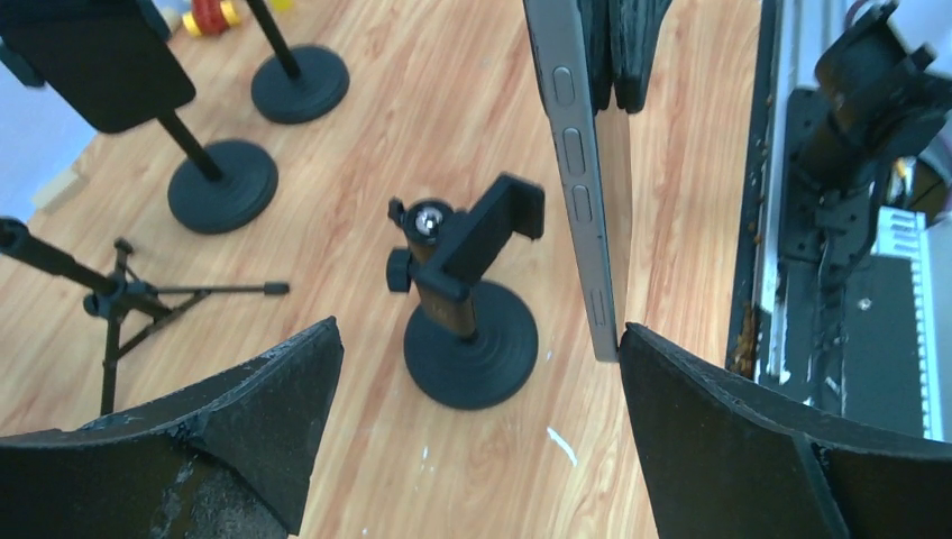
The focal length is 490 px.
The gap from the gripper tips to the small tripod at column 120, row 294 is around 0.364 metres.
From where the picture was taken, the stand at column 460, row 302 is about 0.197 metres away.
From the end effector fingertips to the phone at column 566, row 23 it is 0.093 metres.
